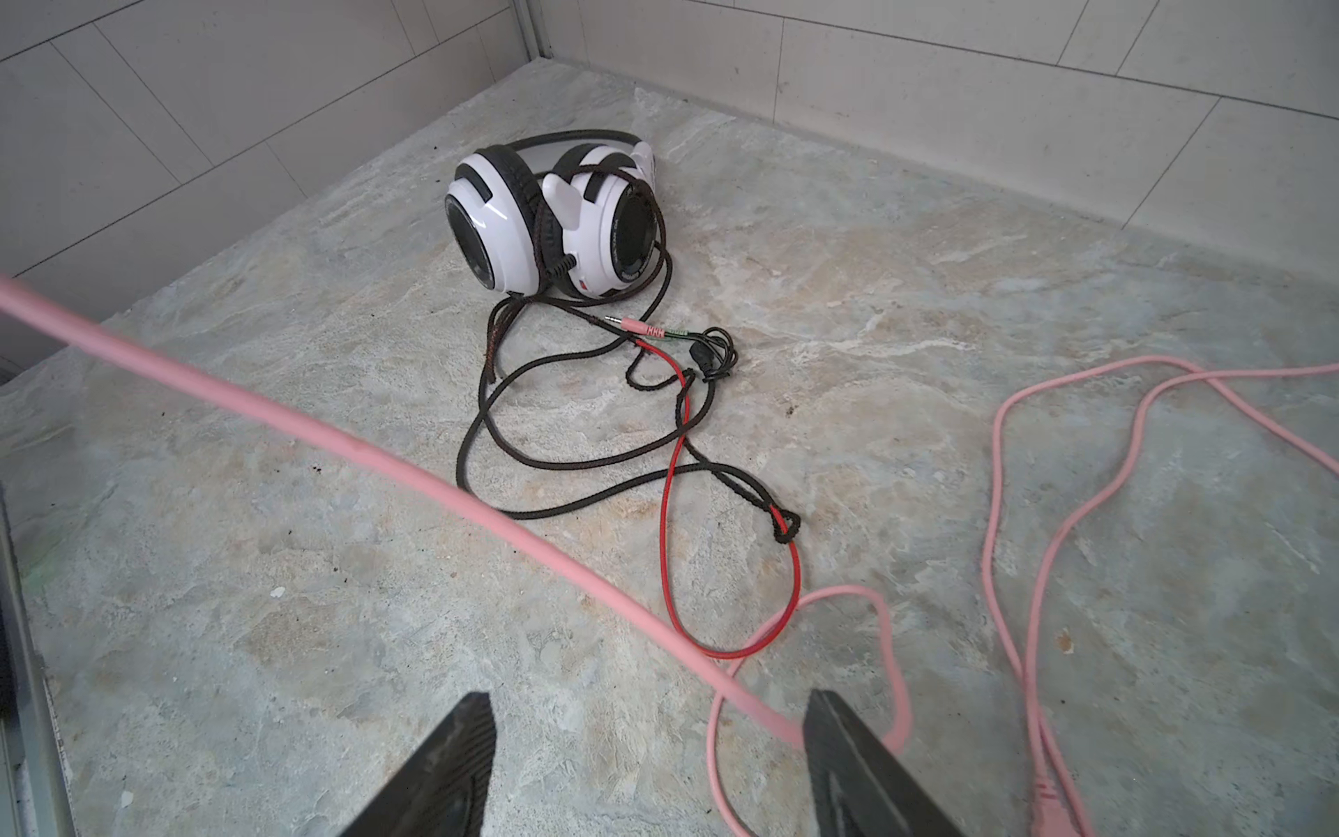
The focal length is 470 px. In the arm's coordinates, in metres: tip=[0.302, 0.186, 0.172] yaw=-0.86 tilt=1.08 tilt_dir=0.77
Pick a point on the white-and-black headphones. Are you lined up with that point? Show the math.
White-and-black headphones: at (569, 234)
Where the gripper would land if lowered straight down: (681, 768)
Error right in the picture: about -0.056 m
Error up in the picture: about 0.286 m
Picture right, in the arm's axes = (cos(yaw), sin(yaw)) = (cos(-0.86), sin(-0.86)) = (0.652, -0.758)
Picture up, in the arm's axes = (-sin(yaw), cos(yaw)) = (0.758, 0.652)
Move = error right * picture right + error up * picture up = -0.056 * (0.652, -0.758) + 0.286 * (0.758, 0.652) = (0.180, 0.229) m
New position = tip + move = (0.302, 0.186) + (0.180, 0.229) = (0.482, 0.415) m
Length of the move = sqrt(0.180^2 + 0.229^2) = 0.291 m
Lined up (within 0.02 m)? 0.291 >= 0.02, so no
